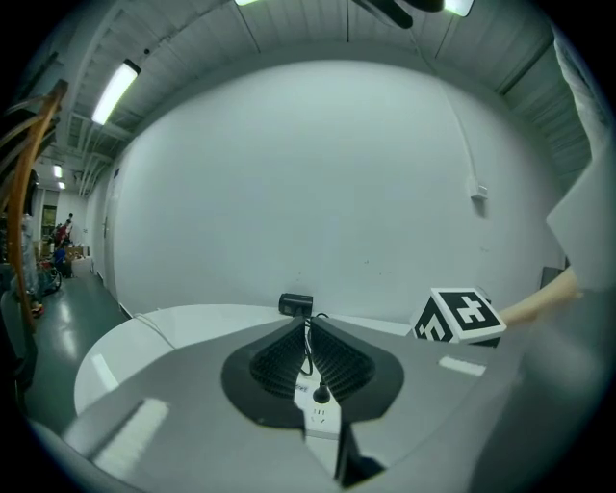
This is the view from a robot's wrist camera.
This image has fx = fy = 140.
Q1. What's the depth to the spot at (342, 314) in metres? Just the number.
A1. 0.511

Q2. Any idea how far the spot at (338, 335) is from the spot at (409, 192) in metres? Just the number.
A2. 0.595

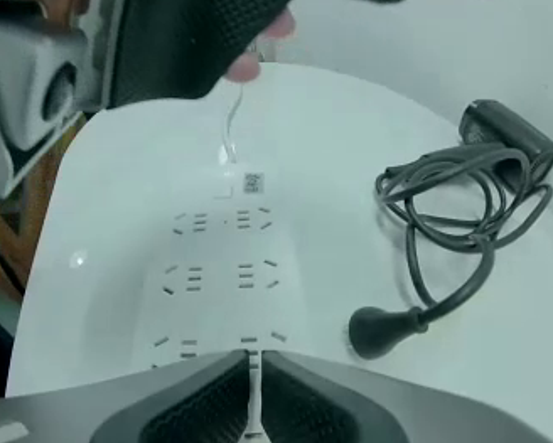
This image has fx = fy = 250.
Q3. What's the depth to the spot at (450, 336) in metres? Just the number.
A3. 0.142

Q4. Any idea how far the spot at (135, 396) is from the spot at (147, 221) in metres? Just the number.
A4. 0.155

